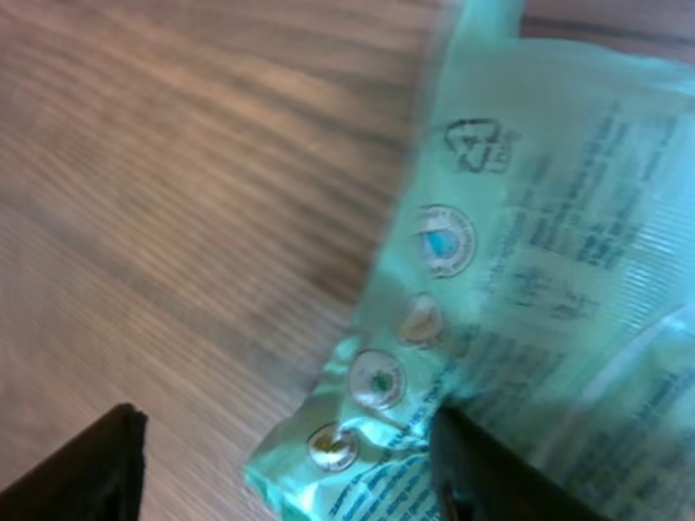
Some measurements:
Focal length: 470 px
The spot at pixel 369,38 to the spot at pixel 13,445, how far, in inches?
8.7 inches.
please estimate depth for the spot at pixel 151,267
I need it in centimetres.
14.0 centimetres.
